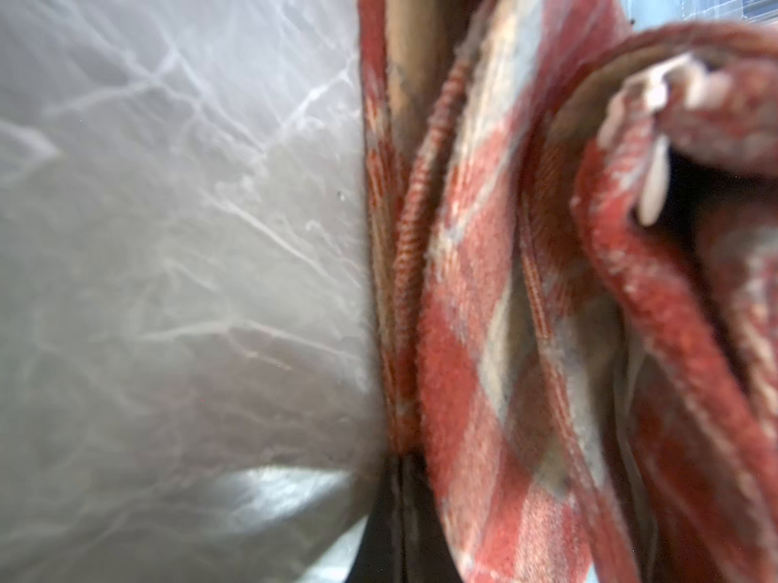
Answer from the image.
| gripper-frame in-plane TCP move to the plaid cloth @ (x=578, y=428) | 2.0 inches right, then 0.5 inches up. |
| depth of the plaid cloth | 3.7 inches. |
